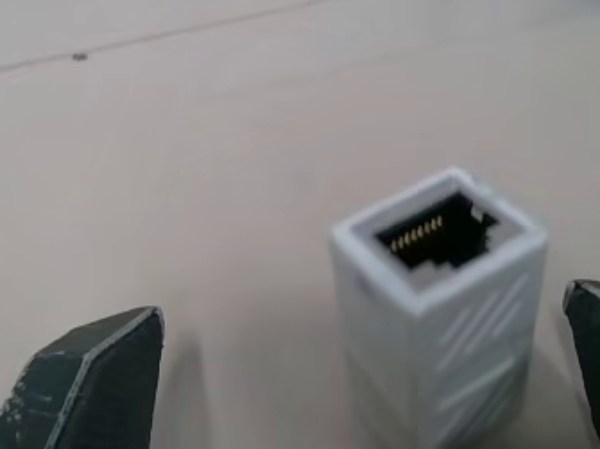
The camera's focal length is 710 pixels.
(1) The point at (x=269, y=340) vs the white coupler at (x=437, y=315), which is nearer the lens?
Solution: the white coupler at (x=437, y=315)
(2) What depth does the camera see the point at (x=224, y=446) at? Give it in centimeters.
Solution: 10.0 centimeters
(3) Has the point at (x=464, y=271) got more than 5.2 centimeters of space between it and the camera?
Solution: yes
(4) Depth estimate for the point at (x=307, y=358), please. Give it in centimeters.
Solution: 10.9 centimeters
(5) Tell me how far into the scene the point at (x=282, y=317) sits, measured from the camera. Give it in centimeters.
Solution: 11.5 centimeters
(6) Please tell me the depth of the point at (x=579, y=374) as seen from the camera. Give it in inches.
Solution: 4.0 inches
